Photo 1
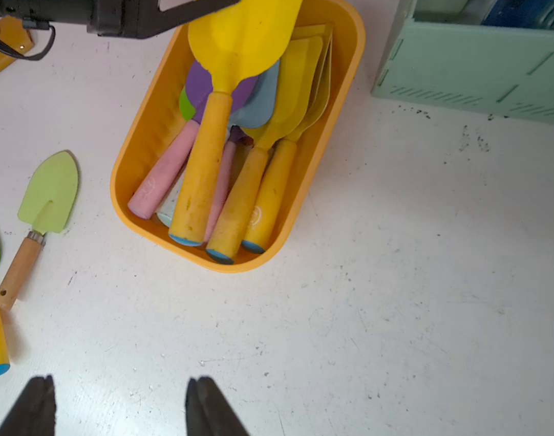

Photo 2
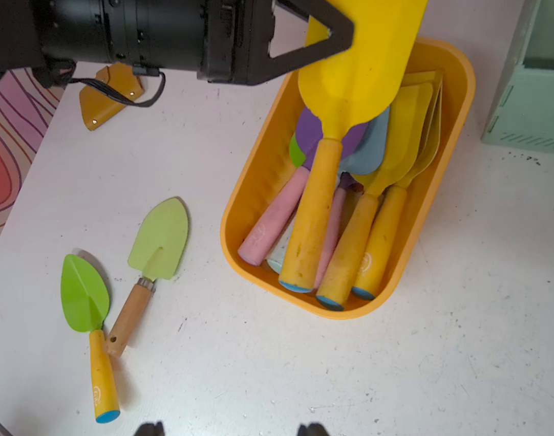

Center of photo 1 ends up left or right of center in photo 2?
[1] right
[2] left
[1] right
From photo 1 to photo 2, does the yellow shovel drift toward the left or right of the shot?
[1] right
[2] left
[1] right
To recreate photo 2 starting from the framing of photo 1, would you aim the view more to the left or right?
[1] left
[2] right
[1] left
